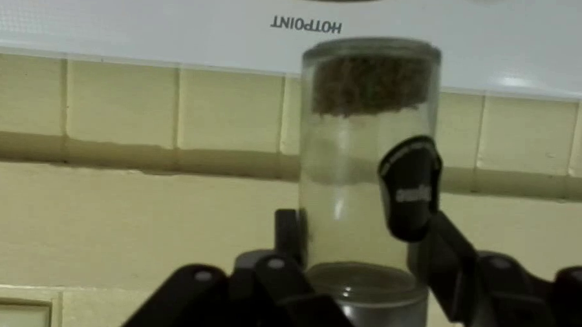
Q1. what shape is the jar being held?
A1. It's a tall cylinder.

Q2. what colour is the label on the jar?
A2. The label is black with lighter lettering.

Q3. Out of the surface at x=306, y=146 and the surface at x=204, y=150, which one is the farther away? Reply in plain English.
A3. That's the surface at x=204, y=150.

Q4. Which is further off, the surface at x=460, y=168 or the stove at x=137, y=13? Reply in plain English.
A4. It would be the surface at x=460, y=168.

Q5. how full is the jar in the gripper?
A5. It's mostly empty, with just a small amount of brown stuff at one end.

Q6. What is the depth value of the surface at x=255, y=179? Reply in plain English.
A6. Close to 36.5 centimeters.

